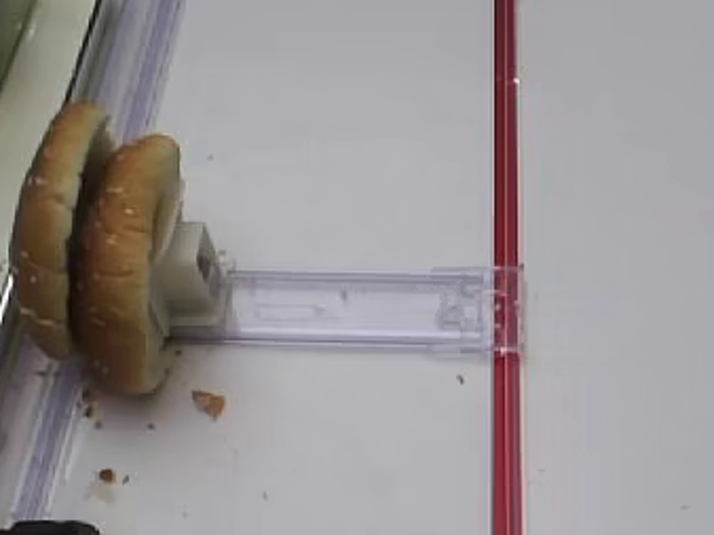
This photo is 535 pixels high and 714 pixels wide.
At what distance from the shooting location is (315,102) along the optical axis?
47.4 centimetres

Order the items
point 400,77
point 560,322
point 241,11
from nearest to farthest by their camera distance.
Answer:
point 560,322 → point 400,77 → point 241,11

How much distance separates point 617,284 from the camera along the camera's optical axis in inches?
15.85

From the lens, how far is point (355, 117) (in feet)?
1.533

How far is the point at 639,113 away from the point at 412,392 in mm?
175

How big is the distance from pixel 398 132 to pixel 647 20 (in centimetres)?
13.9

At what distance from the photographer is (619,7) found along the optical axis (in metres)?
0.502

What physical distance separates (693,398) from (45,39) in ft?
1.125

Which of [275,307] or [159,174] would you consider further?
[275,307]

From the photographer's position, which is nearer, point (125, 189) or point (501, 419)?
point (125, 189)

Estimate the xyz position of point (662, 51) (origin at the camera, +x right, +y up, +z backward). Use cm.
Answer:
(14.3, 10.1, -48.2)

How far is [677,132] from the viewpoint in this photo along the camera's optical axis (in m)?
0.450

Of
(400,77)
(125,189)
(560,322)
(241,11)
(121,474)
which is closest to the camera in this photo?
(125,189)

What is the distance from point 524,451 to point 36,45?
30.7 cm

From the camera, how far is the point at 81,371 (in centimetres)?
39.4

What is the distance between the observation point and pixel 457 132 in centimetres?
45.8

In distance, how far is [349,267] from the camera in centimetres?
41.6

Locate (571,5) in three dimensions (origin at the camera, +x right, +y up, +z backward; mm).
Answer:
(105, 127, -505)

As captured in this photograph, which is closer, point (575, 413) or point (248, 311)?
point (575, 413)

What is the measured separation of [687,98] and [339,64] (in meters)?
0.160

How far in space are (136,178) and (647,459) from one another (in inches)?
7.85

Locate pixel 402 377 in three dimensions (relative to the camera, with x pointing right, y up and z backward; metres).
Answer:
(0.017, -0.041, -0.383)

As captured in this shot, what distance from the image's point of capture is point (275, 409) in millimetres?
379
